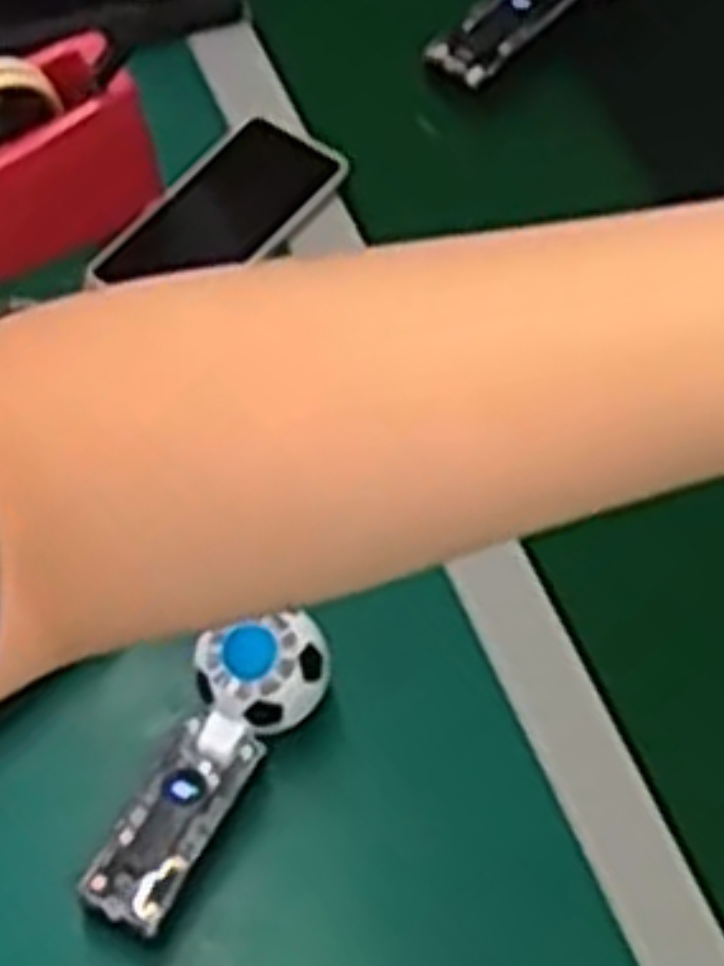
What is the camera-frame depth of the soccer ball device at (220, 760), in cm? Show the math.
Edge pixels: (293, 612), (129, 940)
Physical size across the view ≈ 17.5 cm
Size in pixels = √((293 - 129)² + (940 - 612)²) = 367 px
Focal length ≈ 1760 px
Distance = focal length · physical size / size in pixels = 1760 · 17.5 / 367 = 83.9 cm
